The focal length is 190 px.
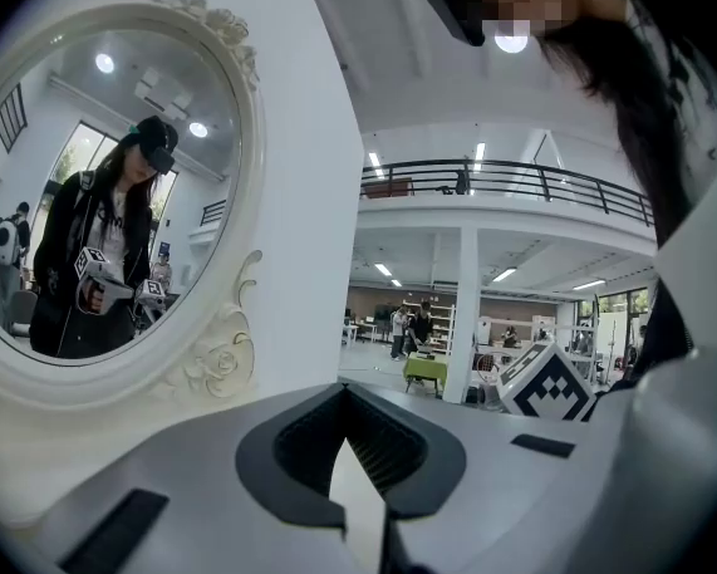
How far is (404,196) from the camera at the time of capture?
109.04 inches

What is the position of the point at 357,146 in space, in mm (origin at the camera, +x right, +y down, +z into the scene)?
(0, -770, 899)

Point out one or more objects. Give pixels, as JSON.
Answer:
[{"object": "mirror", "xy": [89, 196]}]

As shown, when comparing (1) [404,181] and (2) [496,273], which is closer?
(1) [404,181]

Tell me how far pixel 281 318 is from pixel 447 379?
2.455 meters

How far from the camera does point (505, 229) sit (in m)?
2.234

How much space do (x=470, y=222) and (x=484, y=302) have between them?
3.919m

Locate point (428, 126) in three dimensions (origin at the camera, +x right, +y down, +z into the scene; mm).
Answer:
(1676, -3745, 3525)

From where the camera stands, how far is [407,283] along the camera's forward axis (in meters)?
5.446

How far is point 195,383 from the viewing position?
0.239m

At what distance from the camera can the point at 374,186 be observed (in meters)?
3.153

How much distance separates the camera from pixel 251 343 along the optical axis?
357 mm

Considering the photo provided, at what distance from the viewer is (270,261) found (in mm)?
409

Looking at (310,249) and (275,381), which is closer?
(275,381)

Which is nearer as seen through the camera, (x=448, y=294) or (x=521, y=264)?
(x=521, y=264)

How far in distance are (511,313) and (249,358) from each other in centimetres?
679.5

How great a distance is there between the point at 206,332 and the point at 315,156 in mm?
584

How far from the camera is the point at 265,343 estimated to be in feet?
1.349
